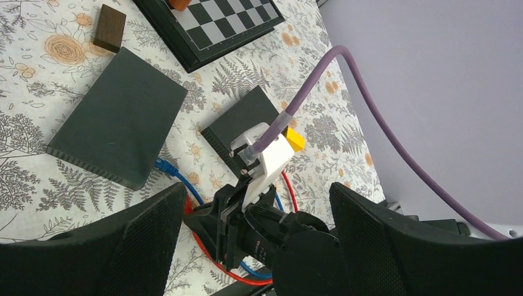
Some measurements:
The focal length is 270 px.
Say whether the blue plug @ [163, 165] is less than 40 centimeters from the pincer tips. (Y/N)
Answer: Y
